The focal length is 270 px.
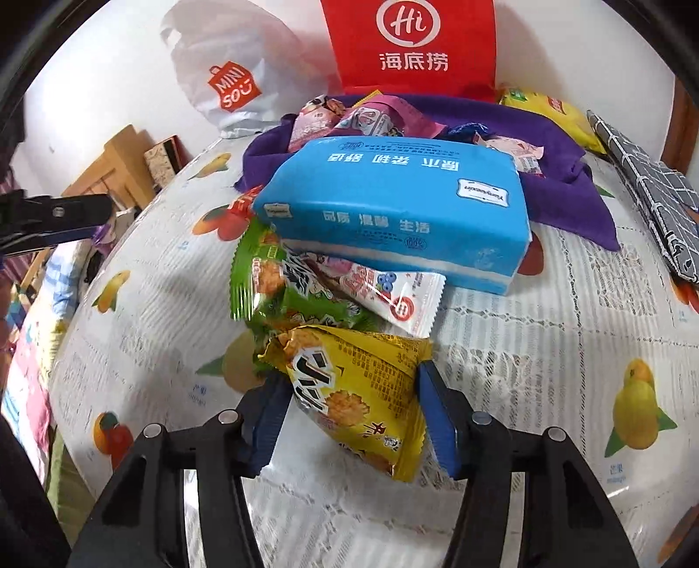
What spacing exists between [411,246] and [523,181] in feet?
0.375

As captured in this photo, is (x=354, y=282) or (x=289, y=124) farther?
(x=289, y=124)

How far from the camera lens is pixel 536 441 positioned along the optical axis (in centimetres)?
6.1

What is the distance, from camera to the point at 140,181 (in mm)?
619

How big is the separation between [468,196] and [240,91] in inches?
16.37

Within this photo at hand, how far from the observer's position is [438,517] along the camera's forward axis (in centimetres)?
8.7

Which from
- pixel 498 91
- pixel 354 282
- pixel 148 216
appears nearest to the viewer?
pixel 354 282

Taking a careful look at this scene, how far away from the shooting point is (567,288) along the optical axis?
0.463 feet

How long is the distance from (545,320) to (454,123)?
287 mm

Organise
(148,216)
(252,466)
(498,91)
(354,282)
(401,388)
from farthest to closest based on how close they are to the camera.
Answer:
(148,216) → (498,91) → (354,282) → (401,388) → (252,466)

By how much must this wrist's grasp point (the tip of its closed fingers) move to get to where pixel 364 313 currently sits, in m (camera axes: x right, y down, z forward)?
(0.004, -0.027, 0.016)

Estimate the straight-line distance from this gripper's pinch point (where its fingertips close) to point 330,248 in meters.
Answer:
0.075

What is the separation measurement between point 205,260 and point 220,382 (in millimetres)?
123

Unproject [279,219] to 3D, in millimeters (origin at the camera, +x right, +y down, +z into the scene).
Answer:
(-45, -46, 151)

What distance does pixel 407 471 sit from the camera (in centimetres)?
9.8

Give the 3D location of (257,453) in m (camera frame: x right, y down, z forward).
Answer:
(-0.028, 0.045, 0.065)

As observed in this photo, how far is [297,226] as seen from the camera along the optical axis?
151 millimetres

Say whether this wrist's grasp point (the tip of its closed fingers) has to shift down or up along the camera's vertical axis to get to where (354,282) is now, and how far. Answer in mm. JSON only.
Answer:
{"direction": "up", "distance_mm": 45}

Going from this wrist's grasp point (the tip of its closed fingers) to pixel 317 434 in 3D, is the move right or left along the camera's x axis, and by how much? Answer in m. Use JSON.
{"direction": "left", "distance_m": 0.019}

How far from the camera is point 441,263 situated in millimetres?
140

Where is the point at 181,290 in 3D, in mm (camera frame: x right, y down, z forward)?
(-149, -5, 196)

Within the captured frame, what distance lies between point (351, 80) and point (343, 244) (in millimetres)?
330

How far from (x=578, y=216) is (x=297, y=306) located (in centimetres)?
21.8

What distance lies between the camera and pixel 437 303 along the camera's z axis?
142mm

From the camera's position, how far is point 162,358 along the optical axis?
15.7 cm

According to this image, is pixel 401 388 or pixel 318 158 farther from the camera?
pixel 318 158

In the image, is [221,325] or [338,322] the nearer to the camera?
[338,322]
